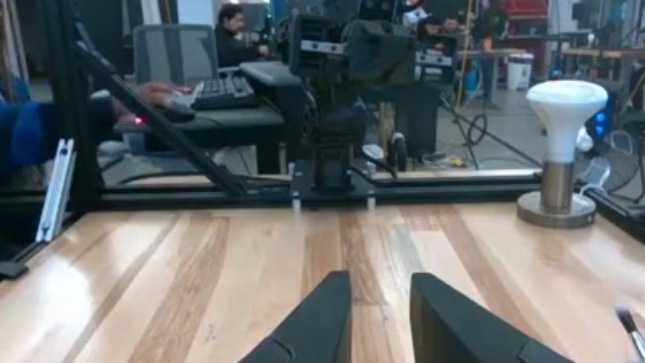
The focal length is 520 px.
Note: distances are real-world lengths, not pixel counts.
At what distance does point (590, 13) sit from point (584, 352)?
4.169 m

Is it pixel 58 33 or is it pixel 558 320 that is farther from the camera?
pixel 58 33

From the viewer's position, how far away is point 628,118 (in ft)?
12.504

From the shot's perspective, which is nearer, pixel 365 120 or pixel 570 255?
pixel 570 255

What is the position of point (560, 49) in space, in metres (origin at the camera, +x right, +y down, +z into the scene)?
(1.801, -0.998, 3.948)

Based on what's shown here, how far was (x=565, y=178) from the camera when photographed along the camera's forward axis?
2.165 ft

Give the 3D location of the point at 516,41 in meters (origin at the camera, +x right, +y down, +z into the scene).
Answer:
(1.506, -1.083, 4.054)

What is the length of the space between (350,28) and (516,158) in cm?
323.4

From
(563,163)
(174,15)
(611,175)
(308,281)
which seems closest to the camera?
(308,281)

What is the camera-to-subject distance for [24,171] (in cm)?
79.2

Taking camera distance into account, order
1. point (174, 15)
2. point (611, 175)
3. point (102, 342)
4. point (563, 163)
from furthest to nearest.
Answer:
point (174, 15), point (611, 175), point (563, 163), point (102, 342)

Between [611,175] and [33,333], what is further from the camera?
[611,175]

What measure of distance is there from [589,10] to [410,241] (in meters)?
4.021

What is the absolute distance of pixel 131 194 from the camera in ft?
2.535

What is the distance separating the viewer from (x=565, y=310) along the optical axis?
462mm

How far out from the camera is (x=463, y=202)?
2.467 ft

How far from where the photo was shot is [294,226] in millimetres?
672

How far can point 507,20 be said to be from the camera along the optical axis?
399.7 centimetres

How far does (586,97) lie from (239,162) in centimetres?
70.4

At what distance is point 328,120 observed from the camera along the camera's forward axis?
707 millimetres

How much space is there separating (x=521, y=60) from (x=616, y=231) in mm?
3745

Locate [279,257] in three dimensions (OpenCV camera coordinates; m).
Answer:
(-0.048, 0.086, 0.587)

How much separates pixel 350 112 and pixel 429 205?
0.173m
